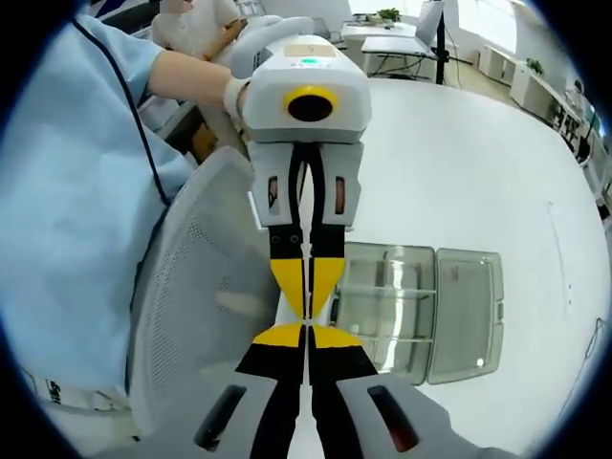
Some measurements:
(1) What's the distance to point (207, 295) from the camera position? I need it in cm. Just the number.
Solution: 25.0
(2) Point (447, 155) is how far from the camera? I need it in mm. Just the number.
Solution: 309
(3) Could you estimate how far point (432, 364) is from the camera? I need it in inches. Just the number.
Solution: 6.2
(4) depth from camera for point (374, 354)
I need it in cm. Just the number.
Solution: 20.7
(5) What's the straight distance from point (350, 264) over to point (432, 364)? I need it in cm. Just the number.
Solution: 17.3
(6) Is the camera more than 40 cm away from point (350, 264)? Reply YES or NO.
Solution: NO.
